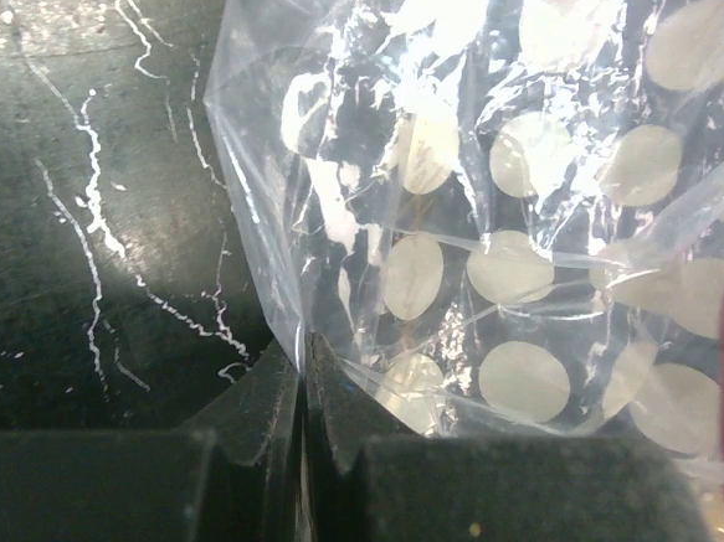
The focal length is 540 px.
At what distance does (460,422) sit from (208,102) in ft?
0.396

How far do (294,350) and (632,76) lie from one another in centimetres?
14.1

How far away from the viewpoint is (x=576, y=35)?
0.559 ft

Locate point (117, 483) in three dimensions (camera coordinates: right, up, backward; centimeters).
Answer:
(-1.4, -1.3, -3.0)

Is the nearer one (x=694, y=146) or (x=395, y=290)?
(x=395, y=290)

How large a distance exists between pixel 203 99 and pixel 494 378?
0.399ft

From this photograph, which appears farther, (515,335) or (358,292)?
(515,335)

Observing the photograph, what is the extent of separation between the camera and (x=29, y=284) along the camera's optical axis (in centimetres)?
10.2

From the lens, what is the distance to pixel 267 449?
7.0 cm

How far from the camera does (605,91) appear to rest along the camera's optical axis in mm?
179

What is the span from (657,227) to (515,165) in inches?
2.15

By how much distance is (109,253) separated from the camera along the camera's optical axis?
0.368ft

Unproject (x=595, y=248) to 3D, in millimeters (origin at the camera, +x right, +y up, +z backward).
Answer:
(75, 7, -181)

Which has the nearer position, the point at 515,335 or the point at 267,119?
the point at 267,119

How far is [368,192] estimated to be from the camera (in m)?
0.149

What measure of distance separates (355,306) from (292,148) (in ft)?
0.157

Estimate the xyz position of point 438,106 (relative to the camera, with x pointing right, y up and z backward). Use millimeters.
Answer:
(21, 47, -155)

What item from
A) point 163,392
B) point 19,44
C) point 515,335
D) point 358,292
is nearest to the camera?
point 19,44

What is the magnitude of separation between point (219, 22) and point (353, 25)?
0.035m

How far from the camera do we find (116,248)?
0.372 feet

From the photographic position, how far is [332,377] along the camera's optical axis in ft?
0.345

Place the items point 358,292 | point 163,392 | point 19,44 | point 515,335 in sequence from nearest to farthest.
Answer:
point 19,44 → point 163,392 → point 358,292 → point 515,335

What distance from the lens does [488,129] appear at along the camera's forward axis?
164 millimetres
